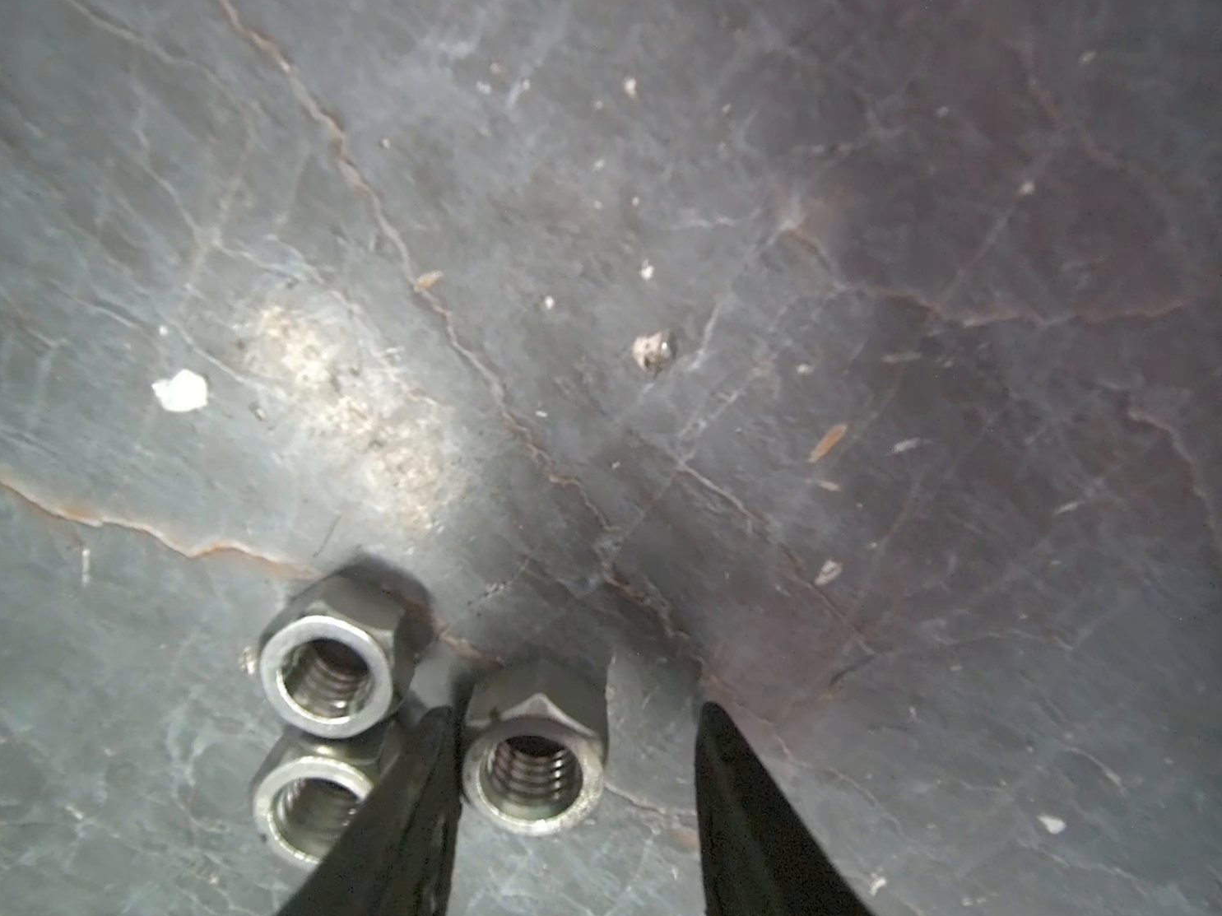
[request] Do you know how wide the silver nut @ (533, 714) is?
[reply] approximately 0.022 meters
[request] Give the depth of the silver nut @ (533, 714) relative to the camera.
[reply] approximately 0.088 meters
